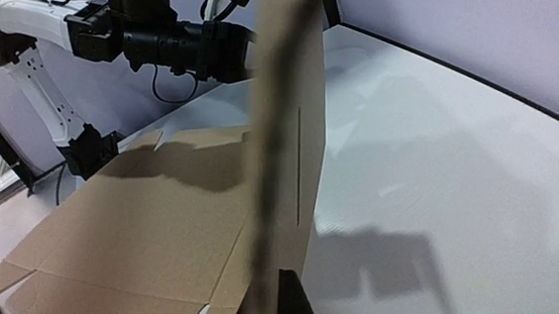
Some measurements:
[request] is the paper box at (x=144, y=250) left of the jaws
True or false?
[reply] true
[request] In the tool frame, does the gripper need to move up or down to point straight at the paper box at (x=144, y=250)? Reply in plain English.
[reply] It's down.
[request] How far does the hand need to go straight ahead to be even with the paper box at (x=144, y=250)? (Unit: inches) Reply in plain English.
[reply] It's 5.1 inches.
